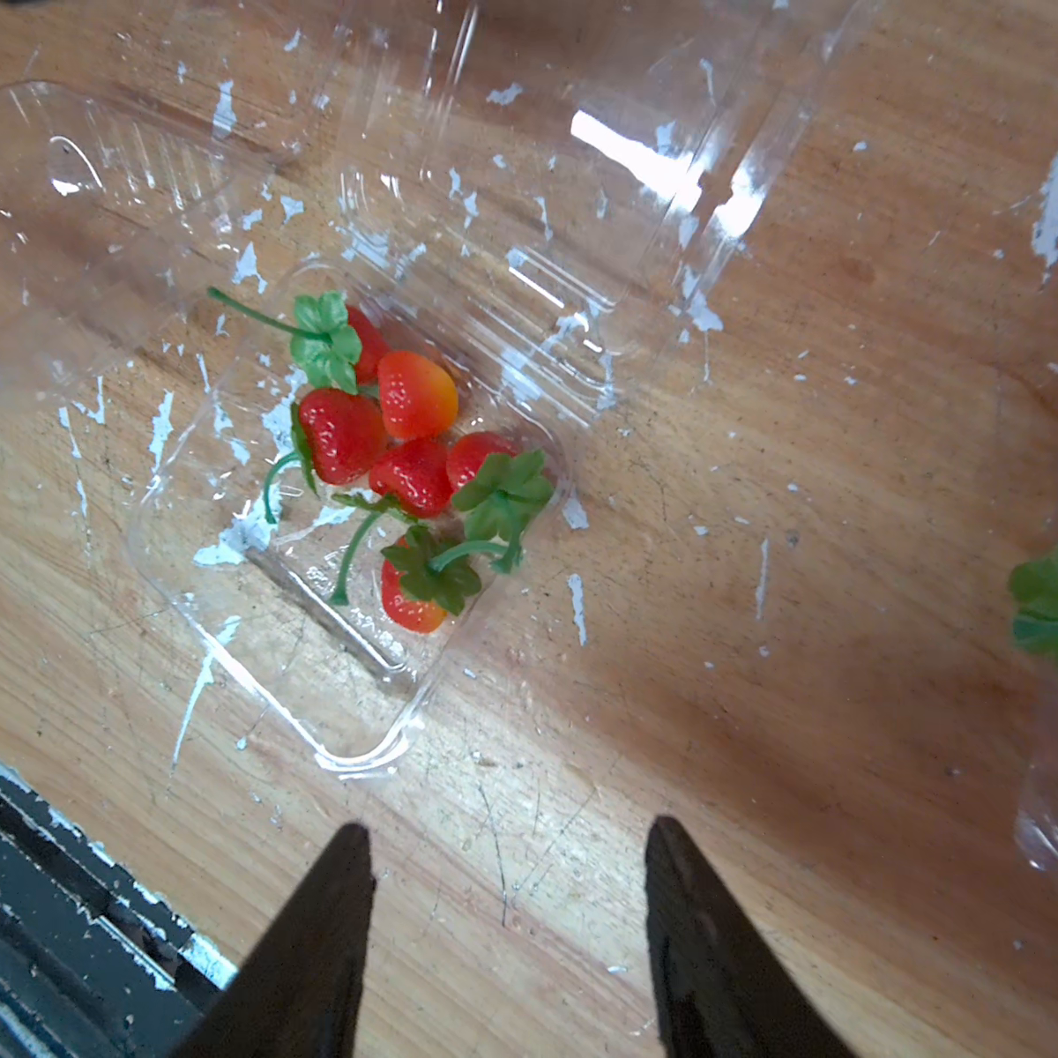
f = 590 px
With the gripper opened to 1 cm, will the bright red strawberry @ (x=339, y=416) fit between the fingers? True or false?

false

